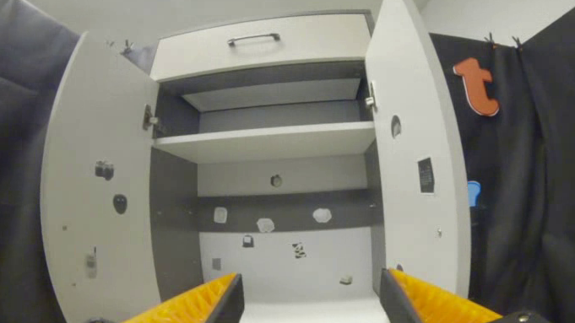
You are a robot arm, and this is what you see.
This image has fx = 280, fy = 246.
measured depth of point [211, 276]: 72.4cm
measured depth of point [288, 138]: 53.6cm
camera-to-open cabinet at [272, 144] distance: 58.3cm
sensor-to-point [134, 255] distance: 41.7cm
